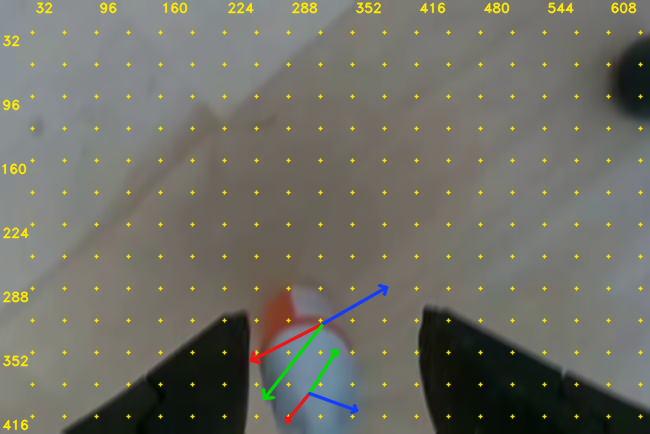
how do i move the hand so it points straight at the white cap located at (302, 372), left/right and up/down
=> left 0.6 cm, down 0.0 cm
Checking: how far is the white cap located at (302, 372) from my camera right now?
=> 9.4 cm
